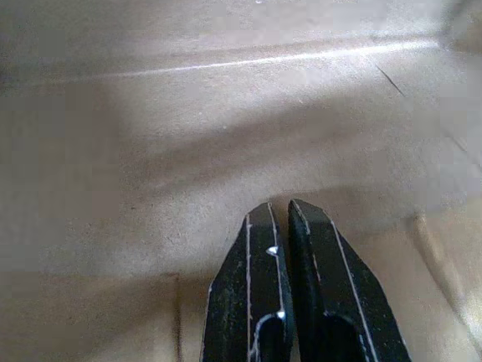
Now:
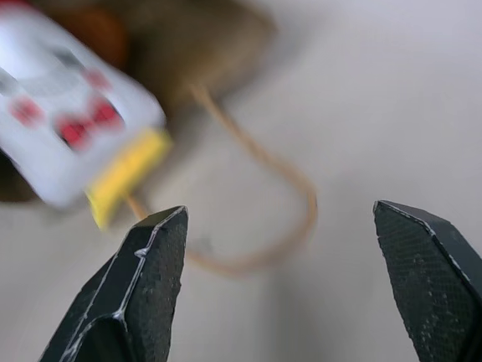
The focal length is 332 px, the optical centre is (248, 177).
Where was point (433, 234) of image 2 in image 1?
on the gripper
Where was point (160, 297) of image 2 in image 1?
on the gripper
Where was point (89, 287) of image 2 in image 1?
on the gripper
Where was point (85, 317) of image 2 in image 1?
on the gripper
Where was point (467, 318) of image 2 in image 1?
on the gripper
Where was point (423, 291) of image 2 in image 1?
on the gripper
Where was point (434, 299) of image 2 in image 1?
on the gripper
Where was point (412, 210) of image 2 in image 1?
on the gripper
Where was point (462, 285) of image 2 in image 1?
on the gripper
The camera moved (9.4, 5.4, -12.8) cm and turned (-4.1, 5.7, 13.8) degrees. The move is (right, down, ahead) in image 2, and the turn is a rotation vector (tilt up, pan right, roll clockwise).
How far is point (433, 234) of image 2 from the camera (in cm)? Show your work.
Match in image 1: it moves with the camera, so can't triangulate
Estimated depth ≈ 7.2 cm
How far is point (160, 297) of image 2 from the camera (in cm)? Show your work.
Match in image 1: it moves with the camera, so can't triangulate
Estimated depth ≈ 7.3 cm
